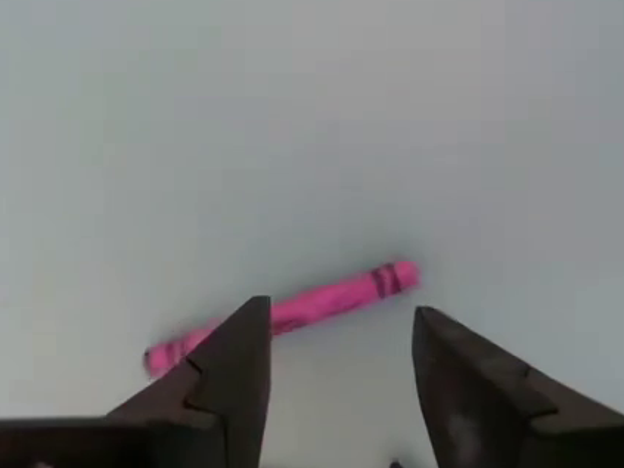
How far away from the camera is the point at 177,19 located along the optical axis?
0.127 m

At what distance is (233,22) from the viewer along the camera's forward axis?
12.6 centimetres

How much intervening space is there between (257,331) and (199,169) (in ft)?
0.199

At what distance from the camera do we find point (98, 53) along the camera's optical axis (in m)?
0.130

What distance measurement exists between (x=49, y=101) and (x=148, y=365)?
8.0cm

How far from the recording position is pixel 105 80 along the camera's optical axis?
0.131 m

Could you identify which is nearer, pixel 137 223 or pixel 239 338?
pixel 239 338

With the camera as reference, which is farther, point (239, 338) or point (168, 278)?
point (168, 278)

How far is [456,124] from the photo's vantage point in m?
0.125

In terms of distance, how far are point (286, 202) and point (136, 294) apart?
0.052 m

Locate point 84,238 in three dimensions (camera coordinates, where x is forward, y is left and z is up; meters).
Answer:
(0.137, 0.066, -0.001)

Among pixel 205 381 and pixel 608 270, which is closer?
pixel 205 381

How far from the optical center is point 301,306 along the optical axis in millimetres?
123

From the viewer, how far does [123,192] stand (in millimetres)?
135

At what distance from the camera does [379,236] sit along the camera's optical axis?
13.1 centimetres

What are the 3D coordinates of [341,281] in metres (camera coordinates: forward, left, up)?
(0.125, -0.008, -0.012)

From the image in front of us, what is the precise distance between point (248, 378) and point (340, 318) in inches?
2.31

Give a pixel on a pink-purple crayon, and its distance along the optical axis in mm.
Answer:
(281,316), 123 mm
